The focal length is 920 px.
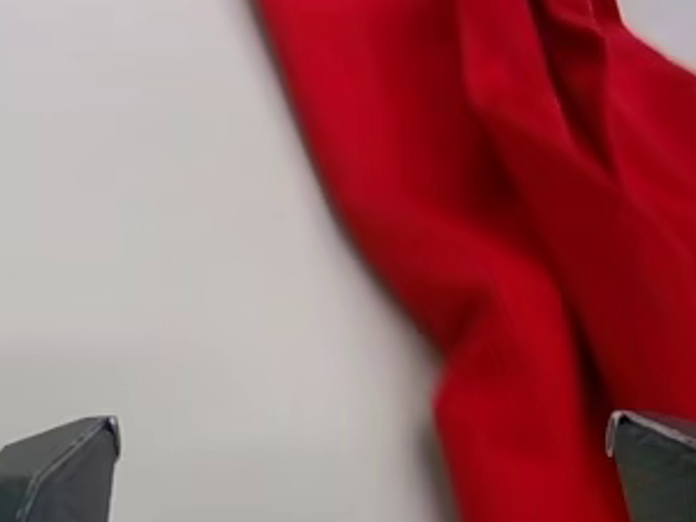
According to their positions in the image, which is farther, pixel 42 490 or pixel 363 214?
pixel 363 214

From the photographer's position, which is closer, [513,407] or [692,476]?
[692,476]

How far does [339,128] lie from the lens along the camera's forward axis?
228 mm

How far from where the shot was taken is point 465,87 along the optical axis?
8.97 inches

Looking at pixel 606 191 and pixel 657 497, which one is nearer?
pixel 657 497

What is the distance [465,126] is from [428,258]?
0.175ft

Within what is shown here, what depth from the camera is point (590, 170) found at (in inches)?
7.76

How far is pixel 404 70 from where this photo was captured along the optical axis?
247 mm

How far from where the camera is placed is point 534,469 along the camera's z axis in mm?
158

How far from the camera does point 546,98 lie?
21.8 centimetres

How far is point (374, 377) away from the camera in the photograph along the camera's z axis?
18.2 centimetres

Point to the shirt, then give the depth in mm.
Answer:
[615, 277], 187 mm

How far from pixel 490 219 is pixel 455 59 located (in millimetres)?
61

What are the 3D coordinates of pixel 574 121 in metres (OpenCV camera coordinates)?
(0.056, -0.034, 0.242)

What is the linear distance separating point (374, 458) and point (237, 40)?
0.13 meters

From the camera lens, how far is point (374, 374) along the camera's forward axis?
0.598 ft

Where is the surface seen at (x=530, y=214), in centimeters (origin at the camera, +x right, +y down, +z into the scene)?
(3.9, -1.0, 20.5)

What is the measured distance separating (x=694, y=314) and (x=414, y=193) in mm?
65
